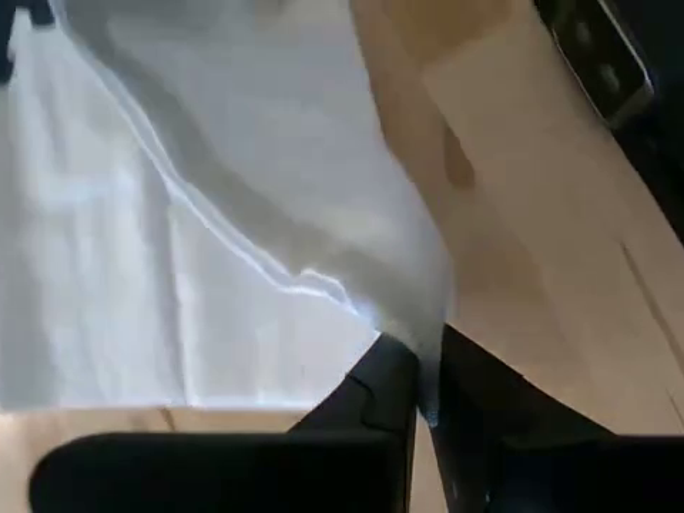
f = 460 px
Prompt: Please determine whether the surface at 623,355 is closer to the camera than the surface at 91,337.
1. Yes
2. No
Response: 1.

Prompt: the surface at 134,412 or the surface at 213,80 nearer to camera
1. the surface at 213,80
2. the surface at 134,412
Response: 1.

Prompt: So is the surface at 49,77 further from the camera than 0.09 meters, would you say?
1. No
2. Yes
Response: 2.

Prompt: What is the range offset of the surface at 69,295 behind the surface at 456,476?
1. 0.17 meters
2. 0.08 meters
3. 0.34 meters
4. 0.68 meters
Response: 1.

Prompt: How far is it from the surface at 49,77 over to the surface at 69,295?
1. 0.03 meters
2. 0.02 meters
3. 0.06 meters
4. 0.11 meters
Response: 4.

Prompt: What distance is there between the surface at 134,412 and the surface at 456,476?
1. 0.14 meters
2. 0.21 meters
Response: 2.

